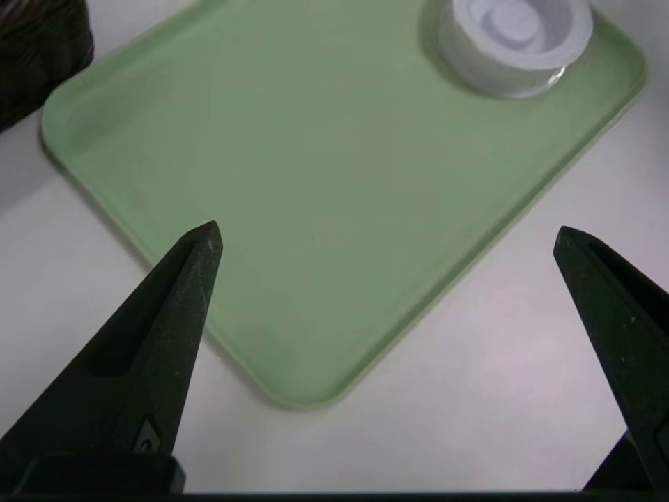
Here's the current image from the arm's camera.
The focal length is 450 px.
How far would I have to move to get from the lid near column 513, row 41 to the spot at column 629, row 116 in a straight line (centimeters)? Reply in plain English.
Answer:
Straight-line distance, the lid near column 513, row 41 to the spot at column 629, row 116: 11.1 centimetres.
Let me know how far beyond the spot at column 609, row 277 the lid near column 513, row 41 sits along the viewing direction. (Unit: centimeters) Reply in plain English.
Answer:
The difference in camera distance, the lid near column 513, row 41 minus the spot at column 609, row 277, is 22.9 centimetres.
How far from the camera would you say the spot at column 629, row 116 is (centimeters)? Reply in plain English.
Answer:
The camera sees the spot at column 629, row 116 at a depth of 33.9 centimetres.
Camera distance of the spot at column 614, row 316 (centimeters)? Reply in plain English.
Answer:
The range from the camera to the spot at column 614, row 316 is 9.2 centimetres.
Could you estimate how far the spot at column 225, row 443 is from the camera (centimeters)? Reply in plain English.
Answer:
The distance from the camera to the spot at column 225, row 443 is 25.9 centimetres.
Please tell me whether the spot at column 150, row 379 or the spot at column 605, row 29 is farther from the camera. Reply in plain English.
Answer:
Between the spot at column 150, row 379 and the spot at column 605, row 29, the greater distance from the camera belongs to the spot at column 605, row 29.
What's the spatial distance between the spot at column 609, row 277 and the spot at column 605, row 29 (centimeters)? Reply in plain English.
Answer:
The real-world distance between the spot at column 609, row 277 and the spot at column 605, row 29 is approximately 36.3 centimetres.
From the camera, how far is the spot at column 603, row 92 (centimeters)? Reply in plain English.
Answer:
Along the camera's viewing axis, the spot at column 603, row 92 is 34.2 centimetres out.
